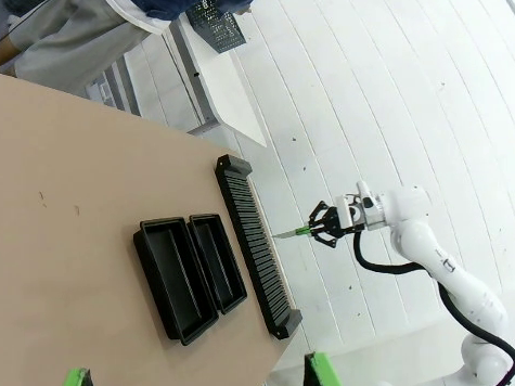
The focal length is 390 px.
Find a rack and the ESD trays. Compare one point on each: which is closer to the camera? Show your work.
Rack: pixel (257, 248), depth ≈ 101.1 cm
ESD trays: pixel (191, 269), depth ≈ 66.5 cm
Comparison: 66.5 < 101.1
Closer: ESD trays
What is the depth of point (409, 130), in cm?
178.7
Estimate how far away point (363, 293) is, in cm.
198.8
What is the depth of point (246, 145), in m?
2.17
